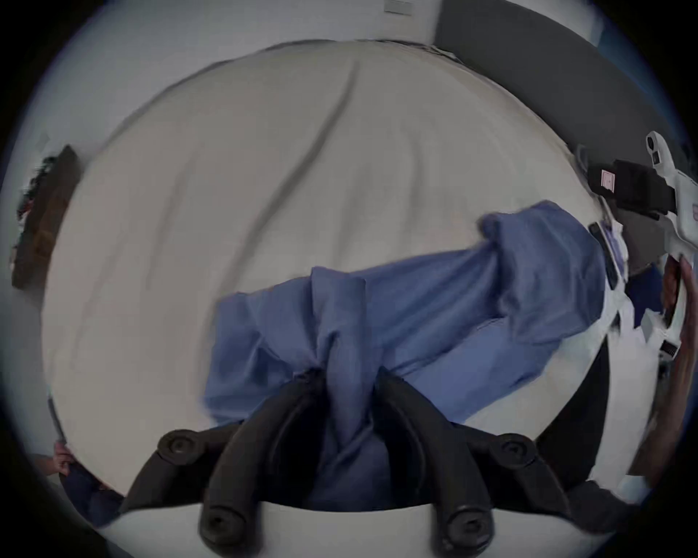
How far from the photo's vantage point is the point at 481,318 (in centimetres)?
16.3

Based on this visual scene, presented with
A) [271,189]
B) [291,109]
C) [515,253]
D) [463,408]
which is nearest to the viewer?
[463,408]

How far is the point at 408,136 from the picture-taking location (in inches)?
9.55

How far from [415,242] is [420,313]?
69 millimetres

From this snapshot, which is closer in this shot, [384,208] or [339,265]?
[339,265]

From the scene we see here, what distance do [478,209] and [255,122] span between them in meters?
0.351

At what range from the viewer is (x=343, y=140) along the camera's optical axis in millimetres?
231

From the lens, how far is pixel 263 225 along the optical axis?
0.185m

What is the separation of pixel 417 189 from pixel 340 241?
0.110 meters

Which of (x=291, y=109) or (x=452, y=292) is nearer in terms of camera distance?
(x=452, y=292)

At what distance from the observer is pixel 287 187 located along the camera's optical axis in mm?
201

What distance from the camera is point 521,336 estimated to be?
0.146 meters

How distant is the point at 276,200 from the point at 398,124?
0.223 meters

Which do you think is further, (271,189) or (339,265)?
(271,189)

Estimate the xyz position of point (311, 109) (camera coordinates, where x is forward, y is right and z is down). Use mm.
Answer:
(258, -61, -277)

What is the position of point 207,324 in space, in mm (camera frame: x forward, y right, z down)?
(153, -125, 40)

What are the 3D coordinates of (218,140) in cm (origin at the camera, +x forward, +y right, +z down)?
(23.4, -20.7, -22.1)

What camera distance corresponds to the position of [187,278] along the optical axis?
16.5 cm

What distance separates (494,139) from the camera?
27.1 centimetres

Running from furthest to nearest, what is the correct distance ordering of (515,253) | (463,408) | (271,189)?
1. (271,189)
2. (515,253)
3. (463,408)

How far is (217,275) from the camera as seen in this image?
0.167 metres

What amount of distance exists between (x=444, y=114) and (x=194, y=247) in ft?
1.481

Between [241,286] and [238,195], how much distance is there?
109 millimetres
